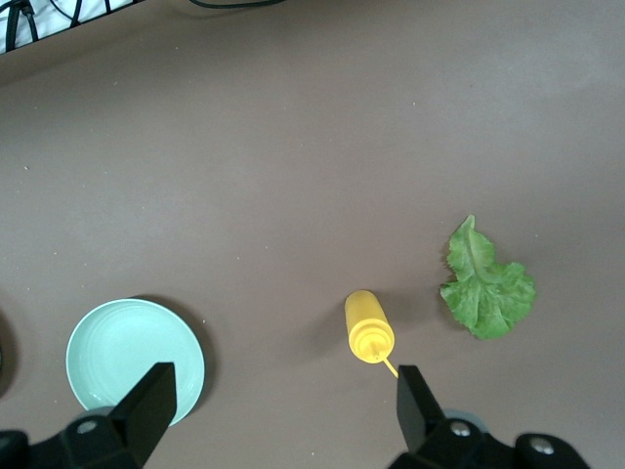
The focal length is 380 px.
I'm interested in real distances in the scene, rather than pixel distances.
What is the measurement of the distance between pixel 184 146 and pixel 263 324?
273 mm

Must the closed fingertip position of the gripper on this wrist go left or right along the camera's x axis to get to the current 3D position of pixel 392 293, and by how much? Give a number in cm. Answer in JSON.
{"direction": "right", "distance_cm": 11.9}

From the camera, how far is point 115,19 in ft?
1.649

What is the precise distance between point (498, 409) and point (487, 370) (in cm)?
6.2

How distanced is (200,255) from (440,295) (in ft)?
1.120

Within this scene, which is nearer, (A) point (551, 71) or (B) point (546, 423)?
(A) point (551, 71)

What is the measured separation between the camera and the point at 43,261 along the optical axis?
1.777 feet

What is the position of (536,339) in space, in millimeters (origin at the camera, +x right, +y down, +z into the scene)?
(313, 146, 529)

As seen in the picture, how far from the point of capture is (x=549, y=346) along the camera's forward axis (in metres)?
0.529

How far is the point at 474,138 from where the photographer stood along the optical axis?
0.502m

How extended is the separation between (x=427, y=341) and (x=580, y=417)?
0.249 metres

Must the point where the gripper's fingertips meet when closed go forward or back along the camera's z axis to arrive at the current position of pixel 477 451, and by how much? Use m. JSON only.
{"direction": "back", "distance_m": 0.068}

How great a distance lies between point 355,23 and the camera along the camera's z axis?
491mm

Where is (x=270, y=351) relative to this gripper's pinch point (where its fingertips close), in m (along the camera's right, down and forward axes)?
(-0.053, 0.106, 0.380)

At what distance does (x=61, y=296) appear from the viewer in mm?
546

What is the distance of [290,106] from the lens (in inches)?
19.90

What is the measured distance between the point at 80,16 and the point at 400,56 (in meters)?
0.433

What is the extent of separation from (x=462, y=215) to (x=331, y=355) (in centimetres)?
26.8

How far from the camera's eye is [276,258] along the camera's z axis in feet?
1.735

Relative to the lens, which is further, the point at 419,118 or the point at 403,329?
the point at 403,329

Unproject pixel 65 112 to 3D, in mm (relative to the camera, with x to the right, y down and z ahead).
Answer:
(-345, -171, 518)

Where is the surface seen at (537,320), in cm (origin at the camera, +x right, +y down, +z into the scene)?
(31.2, 11.9, 52.6)

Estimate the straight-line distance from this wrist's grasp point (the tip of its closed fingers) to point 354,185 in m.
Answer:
0.379

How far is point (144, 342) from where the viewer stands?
21.30 inches

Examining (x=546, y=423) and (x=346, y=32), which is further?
(x=546, y=423)
